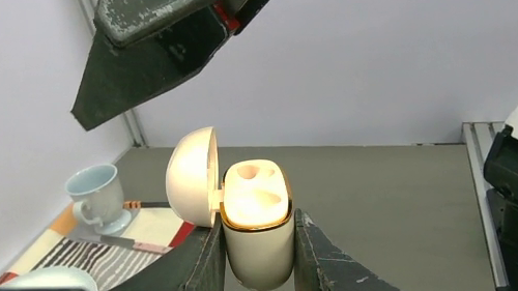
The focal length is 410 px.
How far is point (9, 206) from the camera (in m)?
0.692
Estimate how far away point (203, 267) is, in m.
0.093
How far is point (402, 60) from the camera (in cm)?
72.4
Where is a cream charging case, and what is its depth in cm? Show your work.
Location: (253, 200)
Endpoints: (181, 140), (292, 260)
Size in pixels = √((292 - 181)² + (260 - 140)²) = 163 px
Real size ≈ 5.3 cm
Depth = focal length · real size / size in pixels = 410 · 5.3 / 163 = 13.3 cm
